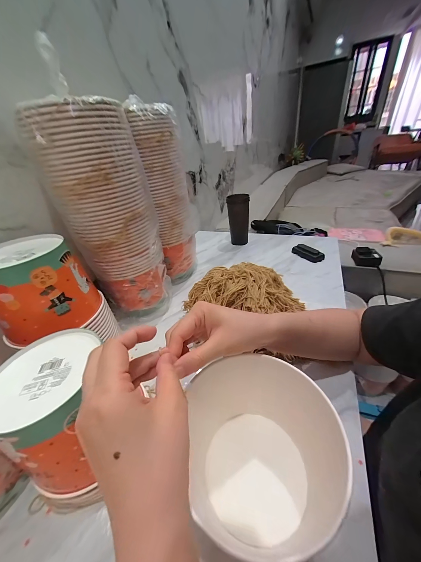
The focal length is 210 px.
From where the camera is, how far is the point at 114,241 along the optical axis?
0.430 meters

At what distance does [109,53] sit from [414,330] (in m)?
0.859

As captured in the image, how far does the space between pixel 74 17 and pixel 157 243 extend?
545 mm

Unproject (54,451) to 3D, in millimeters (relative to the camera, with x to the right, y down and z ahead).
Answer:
(-161, 176, 219)

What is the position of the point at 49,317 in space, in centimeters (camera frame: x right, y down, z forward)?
(-25.1, 5.7, 33.0)

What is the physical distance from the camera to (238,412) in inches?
12.40

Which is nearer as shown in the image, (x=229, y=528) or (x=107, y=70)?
(x=229, y=528)

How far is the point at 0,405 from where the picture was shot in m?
0.224

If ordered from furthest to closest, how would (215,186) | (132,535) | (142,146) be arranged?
1. (215,186)
2. (142,146)
3. (132,535)

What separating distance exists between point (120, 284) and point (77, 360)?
227mm

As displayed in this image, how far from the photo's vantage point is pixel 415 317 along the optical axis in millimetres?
279

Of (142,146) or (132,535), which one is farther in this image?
(142,146)

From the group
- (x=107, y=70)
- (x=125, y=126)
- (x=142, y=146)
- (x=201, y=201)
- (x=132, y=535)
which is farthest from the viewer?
(x=201, y=201)

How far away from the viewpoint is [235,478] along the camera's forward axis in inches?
10.49

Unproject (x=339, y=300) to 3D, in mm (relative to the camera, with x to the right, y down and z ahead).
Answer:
(330, 50, 539)

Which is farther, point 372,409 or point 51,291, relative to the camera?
point 372,409

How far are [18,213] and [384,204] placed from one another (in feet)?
7.334

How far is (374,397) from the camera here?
2.828ft

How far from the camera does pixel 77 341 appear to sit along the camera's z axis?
0.292 metres

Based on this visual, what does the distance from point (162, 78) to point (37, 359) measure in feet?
3.329

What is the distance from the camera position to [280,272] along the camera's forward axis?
66.5 cm

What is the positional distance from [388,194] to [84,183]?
2377 millimetres

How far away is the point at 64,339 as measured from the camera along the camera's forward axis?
0.296 m
